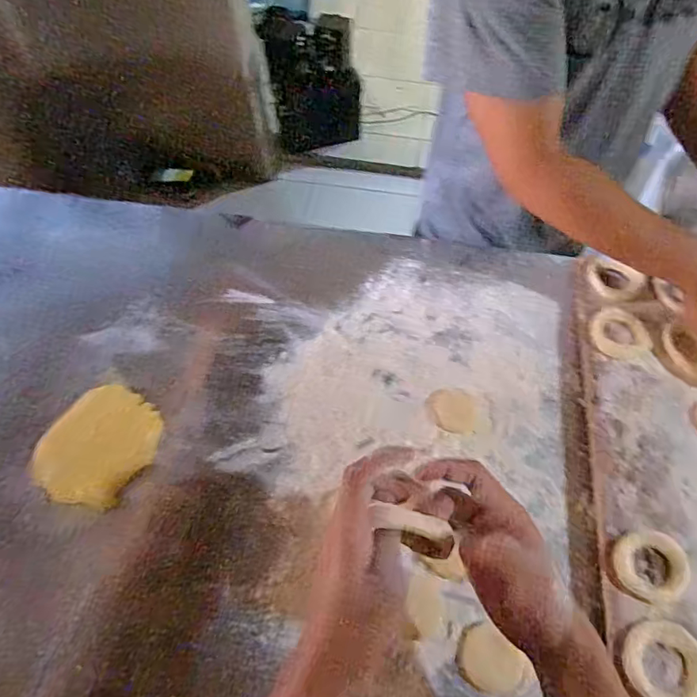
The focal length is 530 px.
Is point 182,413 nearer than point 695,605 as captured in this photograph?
No

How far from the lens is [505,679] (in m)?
0.473

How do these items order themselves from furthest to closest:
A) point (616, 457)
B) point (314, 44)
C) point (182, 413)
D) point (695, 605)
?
point (314, 44) → point (182, 413) → point (616, 457) → point (695, 605)

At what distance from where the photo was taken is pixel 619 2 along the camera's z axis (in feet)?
1.605

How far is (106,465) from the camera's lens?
0.564 m

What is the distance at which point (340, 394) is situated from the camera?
61.4 centimetres

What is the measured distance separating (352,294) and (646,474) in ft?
1.297

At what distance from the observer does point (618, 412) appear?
0.568 meters

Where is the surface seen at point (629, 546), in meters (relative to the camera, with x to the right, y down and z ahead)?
(0.267, 0.186, 0.493)

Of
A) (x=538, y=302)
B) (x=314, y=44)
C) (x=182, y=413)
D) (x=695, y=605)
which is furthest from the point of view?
(x=314, y=44)

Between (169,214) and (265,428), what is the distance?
35.2cm

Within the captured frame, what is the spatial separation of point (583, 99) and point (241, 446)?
0.537 metres

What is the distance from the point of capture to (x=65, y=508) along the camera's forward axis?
547mm

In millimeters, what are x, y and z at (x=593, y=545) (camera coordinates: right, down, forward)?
(240, 190, 511)

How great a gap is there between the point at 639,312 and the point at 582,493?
9.37 inches

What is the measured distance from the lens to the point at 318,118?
7.061ft

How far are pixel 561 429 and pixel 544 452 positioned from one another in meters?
0.035

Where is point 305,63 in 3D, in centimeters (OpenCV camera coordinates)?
(-16.3, -110.5, 198.5)

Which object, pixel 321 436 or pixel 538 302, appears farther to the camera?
pixel 538 302

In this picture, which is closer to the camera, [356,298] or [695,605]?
[695,605]

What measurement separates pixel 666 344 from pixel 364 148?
6.115 feet

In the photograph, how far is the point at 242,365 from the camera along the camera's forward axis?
0.628 meters

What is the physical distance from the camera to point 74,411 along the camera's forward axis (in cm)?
58.9
